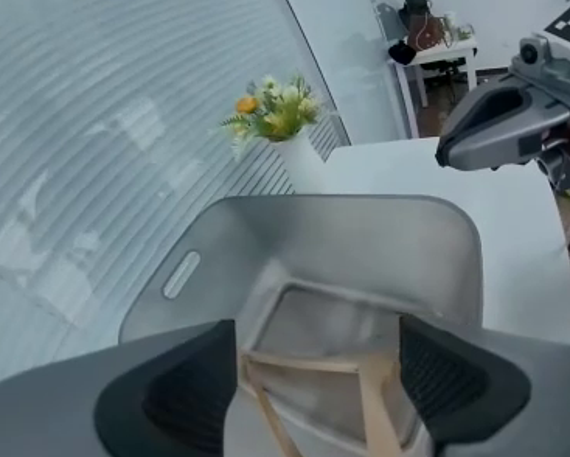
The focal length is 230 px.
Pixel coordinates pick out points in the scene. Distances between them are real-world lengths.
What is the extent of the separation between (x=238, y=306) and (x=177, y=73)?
1.509 feet

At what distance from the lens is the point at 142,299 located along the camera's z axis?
303 mm

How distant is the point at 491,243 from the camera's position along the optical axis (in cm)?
32.0

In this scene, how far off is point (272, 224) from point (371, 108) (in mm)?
1034

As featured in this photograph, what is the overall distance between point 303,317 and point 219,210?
251 millimetres

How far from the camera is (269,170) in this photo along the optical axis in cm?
60.2

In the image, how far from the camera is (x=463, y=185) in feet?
1.378

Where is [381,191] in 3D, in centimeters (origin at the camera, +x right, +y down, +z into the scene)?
(23.4, -8.8, 53.7)

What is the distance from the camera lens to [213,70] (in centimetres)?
44.2

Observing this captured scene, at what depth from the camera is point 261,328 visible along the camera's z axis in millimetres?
461

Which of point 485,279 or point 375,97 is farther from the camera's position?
point 375,97

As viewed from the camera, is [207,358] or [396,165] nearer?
[207,358]

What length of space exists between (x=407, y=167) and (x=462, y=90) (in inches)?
103.77

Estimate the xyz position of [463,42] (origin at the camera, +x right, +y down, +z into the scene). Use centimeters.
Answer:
(121.1, -130.0, 106.0)

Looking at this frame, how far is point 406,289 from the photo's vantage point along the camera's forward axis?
12.27 inches

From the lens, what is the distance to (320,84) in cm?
72.4

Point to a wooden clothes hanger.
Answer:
[373, 453]

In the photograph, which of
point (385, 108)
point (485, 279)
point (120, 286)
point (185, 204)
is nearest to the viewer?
point (485, 279)
